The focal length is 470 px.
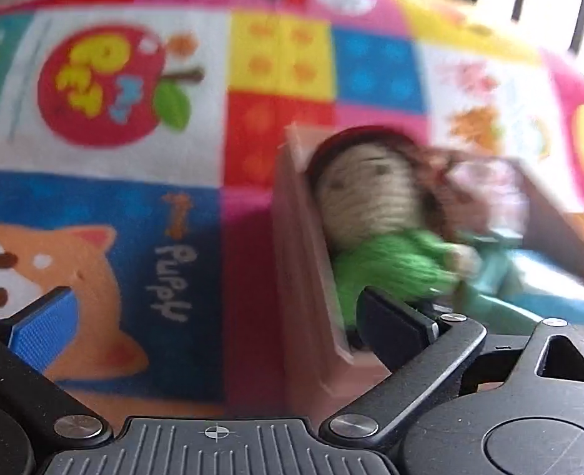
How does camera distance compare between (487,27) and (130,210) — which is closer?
(130,210)

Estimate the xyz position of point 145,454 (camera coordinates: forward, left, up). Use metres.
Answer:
(0.057, 0.019, -0.031)

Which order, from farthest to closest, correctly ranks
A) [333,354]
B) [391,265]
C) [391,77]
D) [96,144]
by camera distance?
[391,77], [96,144], [391,265], [333,354]

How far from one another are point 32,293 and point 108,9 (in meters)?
0.304

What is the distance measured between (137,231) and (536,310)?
0.252 meters

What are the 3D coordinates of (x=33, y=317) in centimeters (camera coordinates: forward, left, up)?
(10.5, 6.4, -2.2)

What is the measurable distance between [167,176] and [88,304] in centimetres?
14.5

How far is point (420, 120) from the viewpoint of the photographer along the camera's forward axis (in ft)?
1.421

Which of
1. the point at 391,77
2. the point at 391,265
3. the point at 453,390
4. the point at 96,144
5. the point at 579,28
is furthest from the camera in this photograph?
the point at 579,28

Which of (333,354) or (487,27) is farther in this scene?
(487,27)

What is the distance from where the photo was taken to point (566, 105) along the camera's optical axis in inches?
19.70

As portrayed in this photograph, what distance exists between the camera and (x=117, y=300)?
0.816ft

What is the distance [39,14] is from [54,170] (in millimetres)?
187

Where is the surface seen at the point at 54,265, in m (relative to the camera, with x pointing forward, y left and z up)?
(0.257, 0.142, -0.020)

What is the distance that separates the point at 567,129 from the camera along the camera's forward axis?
1.612 feet

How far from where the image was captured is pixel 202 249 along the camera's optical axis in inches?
11.83

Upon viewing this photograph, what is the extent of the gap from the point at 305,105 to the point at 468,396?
0.362 meters

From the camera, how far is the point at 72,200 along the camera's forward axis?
0.310 metres

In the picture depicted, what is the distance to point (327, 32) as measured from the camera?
0.435m

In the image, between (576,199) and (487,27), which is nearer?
(576,199)

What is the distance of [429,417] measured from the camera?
6.9cm

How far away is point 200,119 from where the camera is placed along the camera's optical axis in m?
0.376

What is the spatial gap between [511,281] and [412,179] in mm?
85
